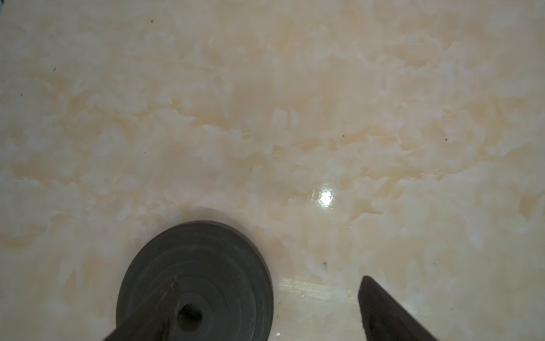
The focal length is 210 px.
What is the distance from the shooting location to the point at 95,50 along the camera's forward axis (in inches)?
6.76

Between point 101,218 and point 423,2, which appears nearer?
point 101,218

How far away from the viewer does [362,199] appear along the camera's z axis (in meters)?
0.170

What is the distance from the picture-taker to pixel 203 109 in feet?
0.562

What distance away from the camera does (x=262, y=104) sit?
6.82 inches

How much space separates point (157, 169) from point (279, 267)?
4.69 inches

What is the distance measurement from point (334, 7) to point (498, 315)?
10.49 inches

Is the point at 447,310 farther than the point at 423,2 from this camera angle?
No

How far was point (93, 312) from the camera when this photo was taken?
158mm

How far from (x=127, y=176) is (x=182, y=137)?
0.051 meters

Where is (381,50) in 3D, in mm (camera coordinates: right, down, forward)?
(92, -95, 181)

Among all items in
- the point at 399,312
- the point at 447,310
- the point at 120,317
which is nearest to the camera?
the point at 399,312

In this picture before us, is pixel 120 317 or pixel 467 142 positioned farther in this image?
pixel 467 142

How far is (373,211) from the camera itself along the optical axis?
0.556 ft

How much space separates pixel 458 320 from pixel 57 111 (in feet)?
1.144

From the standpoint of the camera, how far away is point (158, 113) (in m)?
0.170

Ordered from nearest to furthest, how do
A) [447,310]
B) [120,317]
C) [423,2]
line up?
[120,317], [447,310], [423,2]

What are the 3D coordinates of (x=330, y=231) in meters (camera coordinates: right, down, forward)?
(0.045, 0.044, 0.167)

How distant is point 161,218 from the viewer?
0.540ft

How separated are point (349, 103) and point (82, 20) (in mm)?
230

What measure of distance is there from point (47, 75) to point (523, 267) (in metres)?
0.407

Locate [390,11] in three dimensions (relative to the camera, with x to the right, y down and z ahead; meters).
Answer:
(0.102, -0.129, 0.184)

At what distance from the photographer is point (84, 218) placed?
0.531ft
